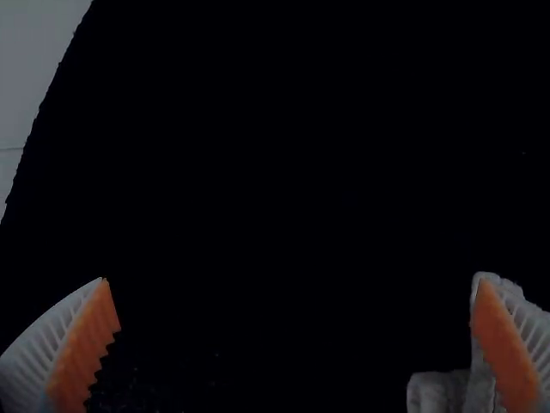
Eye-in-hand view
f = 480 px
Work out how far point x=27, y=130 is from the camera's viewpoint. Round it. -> approx. 28 cm
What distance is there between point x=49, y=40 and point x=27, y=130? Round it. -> approx. 10 cm
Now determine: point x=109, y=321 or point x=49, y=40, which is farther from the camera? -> point x=49, y=40
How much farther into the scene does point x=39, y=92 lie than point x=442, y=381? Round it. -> approx. 11 cm
